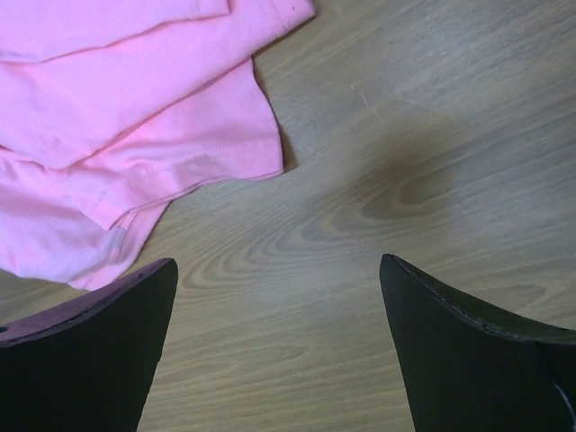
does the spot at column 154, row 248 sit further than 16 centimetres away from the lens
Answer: yes
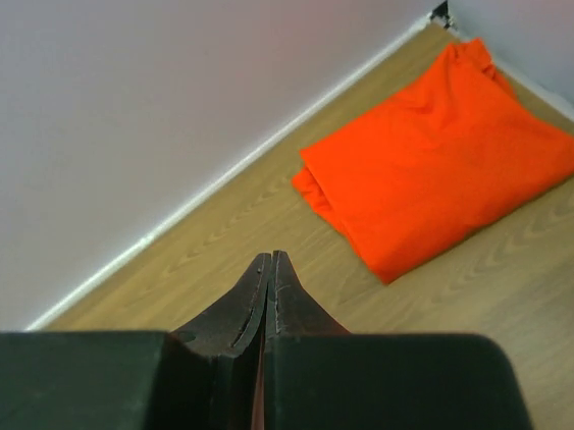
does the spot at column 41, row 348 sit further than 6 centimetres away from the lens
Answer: no
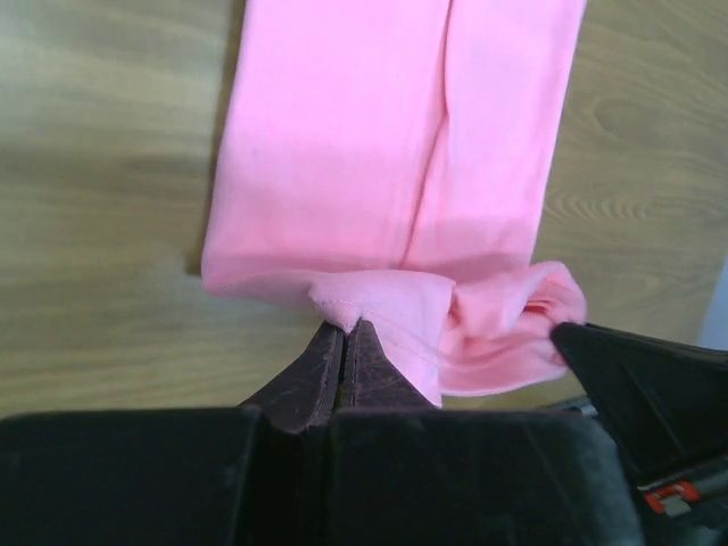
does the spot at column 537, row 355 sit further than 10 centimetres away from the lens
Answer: yes
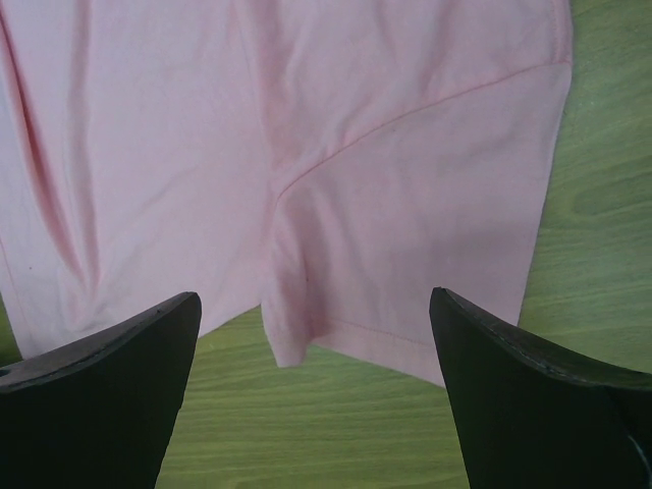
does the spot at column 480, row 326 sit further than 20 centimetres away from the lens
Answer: no
